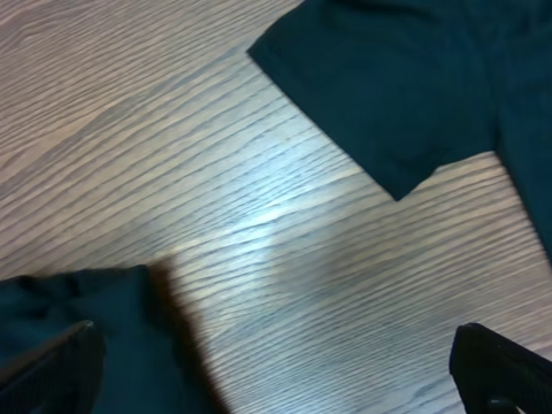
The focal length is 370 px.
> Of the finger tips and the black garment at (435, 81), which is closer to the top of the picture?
the black garment at (435, 81)
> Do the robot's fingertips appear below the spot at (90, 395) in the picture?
no
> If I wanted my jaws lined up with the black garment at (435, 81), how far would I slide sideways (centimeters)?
11.1 to the right
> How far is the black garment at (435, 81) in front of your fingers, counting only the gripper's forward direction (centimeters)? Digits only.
20.6
